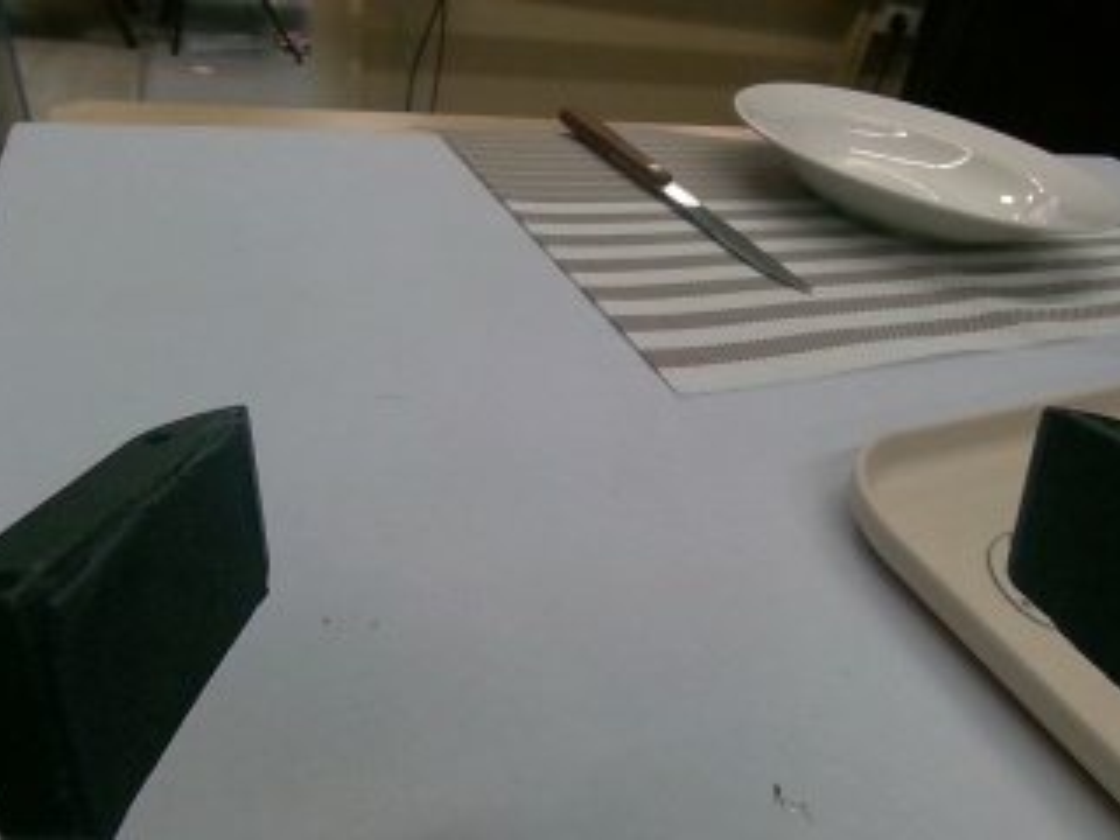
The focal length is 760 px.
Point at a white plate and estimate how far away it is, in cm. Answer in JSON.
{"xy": [925, 173], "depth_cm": 46.9}
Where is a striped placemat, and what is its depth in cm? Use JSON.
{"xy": [908, 302], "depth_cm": 33.2}
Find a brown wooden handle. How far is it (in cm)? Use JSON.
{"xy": [600, 138], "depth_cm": 41.9}
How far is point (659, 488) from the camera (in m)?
0.206
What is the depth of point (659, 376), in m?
0.250
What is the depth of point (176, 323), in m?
0.228
